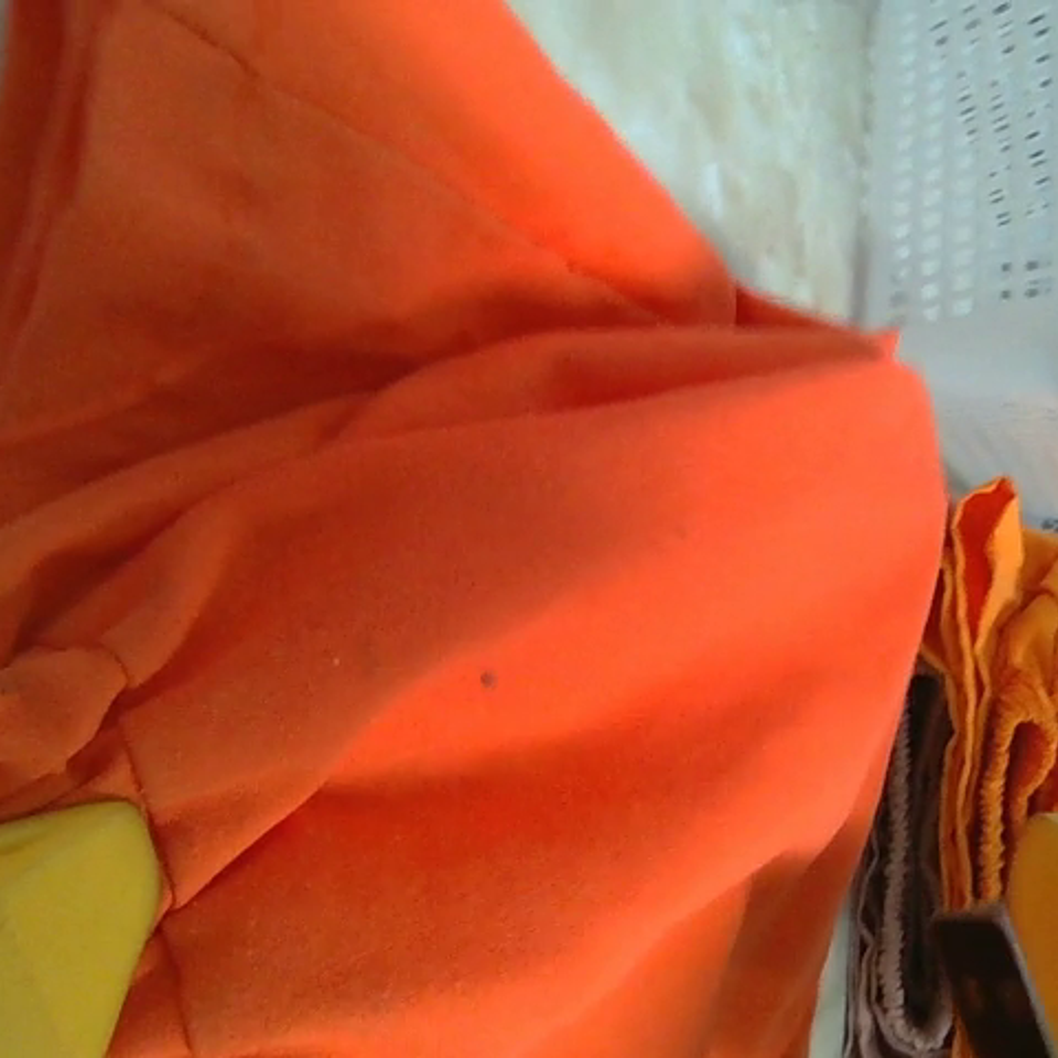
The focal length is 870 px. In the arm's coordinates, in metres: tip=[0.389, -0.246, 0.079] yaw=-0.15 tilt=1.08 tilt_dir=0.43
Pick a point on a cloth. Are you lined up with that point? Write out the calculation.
Cloth: pixel (501, 662)
Going straight down, the gripper lands at: (373, 809)
Offset right in the image ≈ 0.014 m
Offset up in the image ≈ 0.018 m
Image right, in the arm's axes = (cos(yaw), sin(yaw)) = (cos(-0.15), sin(-0.15)) = (0.989, -0.149)
Image up, in the arm's axes = (-sin(yaw), cos(yaw)) = (0.149, 0.989)
Move = offset right × image right + offset up × image up = 0.014 × (0.989, -0.149) + 0.018 × (0.149, 0.989) = (0.017, 0.016) m
New position = tip + move = (0.389, -0.246) + (0.017, 0.016) = (0.406, -0.230) m
Distance to move = √(0.017² + 0.016²) = 0.023 m
Lined up (within 0.02 m)? 0.023 ≥ 0.02, so no
